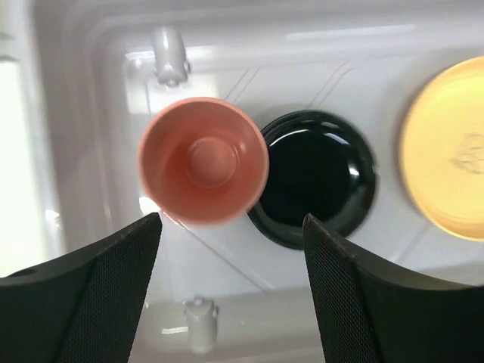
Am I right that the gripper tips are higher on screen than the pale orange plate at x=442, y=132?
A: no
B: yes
A
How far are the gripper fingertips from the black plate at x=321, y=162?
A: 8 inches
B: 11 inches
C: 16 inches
A
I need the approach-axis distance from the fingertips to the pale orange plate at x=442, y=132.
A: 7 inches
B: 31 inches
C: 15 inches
A
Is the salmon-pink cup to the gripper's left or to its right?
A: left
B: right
A
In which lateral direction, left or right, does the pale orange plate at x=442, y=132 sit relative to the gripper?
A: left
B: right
B
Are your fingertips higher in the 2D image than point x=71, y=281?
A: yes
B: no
A
